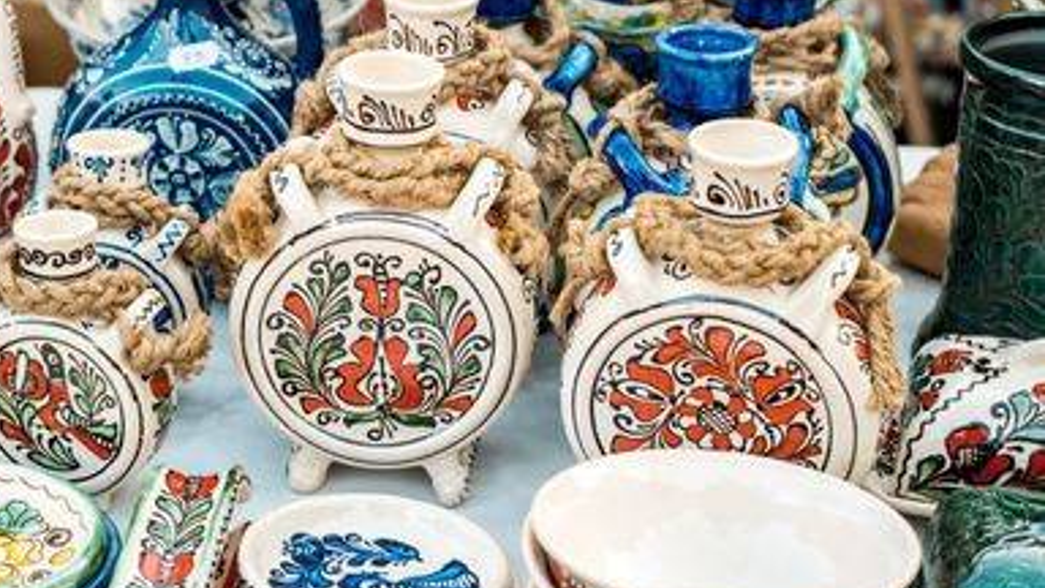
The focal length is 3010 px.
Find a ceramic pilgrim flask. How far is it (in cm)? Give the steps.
Pixel: (385, 281)
Edges: (379, 466), (385, 53)
Size in pixels = √((385 - 379)² + (466 - 53)²) = 413 px
Real size ≈ 18.6 cm
Distance = focal length · real size / size in pixels = 3010 · 18.6 / 413 = 135.6 cm
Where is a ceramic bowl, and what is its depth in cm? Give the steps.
Pixel: (725, 559)
Edges: (529, 524), (904, 586)
Size in pixels = √((904 - 529)² + (586 - 524)²) = 380 px
Real size ≈ 15.6 cm
Distance = focal length · real size / size in pixels = 3010 · 15.6 / 380 = 123.6 cm
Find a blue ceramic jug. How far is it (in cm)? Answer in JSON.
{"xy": [197, 63], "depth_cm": 149.4}
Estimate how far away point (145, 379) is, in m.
1.346
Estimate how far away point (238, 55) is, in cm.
150.4
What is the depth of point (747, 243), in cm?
128.8
